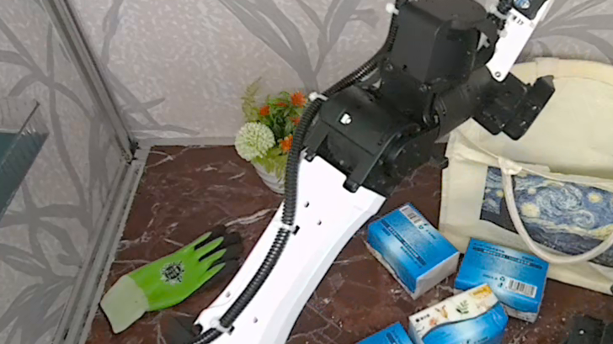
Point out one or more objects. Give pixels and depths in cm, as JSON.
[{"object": "green black work glove", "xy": [185, 274], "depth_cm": 102.2}]
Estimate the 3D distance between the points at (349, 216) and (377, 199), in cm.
2.6
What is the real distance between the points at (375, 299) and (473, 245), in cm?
18.2
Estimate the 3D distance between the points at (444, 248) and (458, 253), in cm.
2.5
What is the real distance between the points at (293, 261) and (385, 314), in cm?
52.8
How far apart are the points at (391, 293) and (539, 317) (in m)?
0.240
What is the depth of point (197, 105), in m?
1.204
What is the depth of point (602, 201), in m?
0.906
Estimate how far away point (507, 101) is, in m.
0.597
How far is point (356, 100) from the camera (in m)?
0.505
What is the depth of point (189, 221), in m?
1.126
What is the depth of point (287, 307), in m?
0.508
